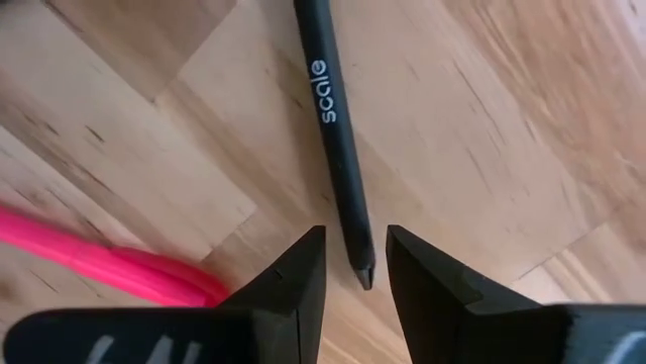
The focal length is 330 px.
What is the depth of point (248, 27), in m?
0.10
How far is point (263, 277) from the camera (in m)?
0.07
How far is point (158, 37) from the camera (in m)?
0.10
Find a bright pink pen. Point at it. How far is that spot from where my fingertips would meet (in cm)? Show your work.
Where the fingertips would meet: pixel (360, 238), depth ≈ 10.9 cm
Bright pink pen: pixel (111, 265), depth ≈ 11.9 cm
Ahead = object depth - fingertip depth = 11.9 - 10.9 = 1.0 cm
Right of the fingertips ≈ -9.0 cm
Down from the fingertips ≈ 1.2 cm
Straight-line distance = √(ahead² + right² + down²) = √(1.0² + (-9.0)² + 1.2²) = 9.1 cm
